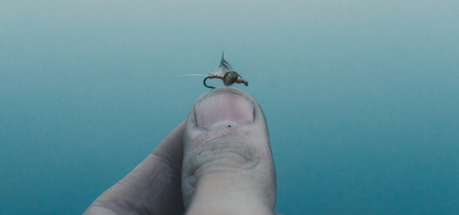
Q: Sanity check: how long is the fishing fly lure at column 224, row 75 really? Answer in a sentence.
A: I'd guess 0.016 m.
